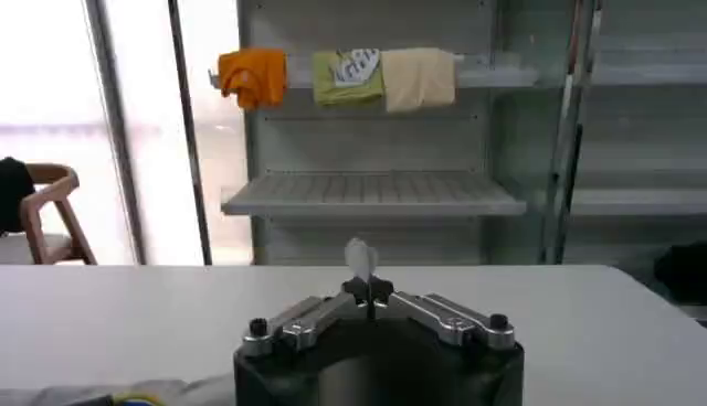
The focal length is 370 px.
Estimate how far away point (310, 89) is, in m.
1.021
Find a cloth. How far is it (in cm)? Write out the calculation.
Pixel: (418, 67)
Opposite edges: (384, 81), (454, 76)
Size in pixels = sqrt((454 - 384)^2 + (81 - 76)^2) = 70 px
Real size: about 18.6 cm
Depth = focal length * real size / size in pixels = 370 * 18.6 / 70 = 98.3 cm
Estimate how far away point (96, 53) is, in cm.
157.0
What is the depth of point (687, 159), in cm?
137.1
